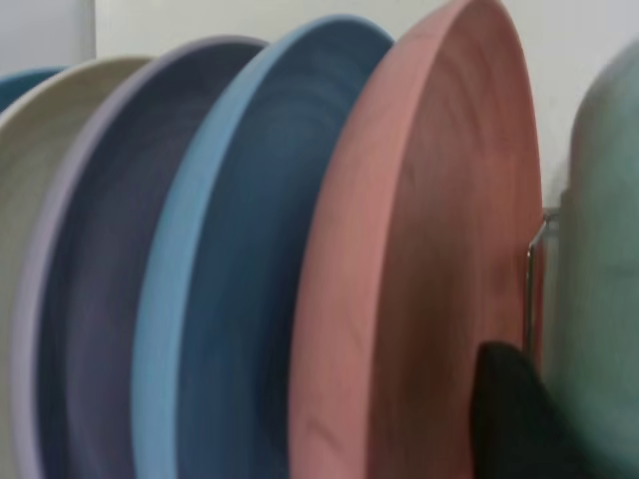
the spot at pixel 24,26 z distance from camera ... 0.58 metres
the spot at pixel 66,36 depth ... 0.59 metres
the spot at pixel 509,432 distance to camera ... 0.09 metres
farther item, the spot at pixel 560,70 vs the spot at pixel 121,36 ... the spot at pixel 121,36
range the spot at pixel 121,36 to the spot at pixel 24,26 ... 0.16 metres
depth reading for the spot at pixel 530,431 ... 0.09 metres
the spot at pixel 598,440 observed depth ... 0.11 metres
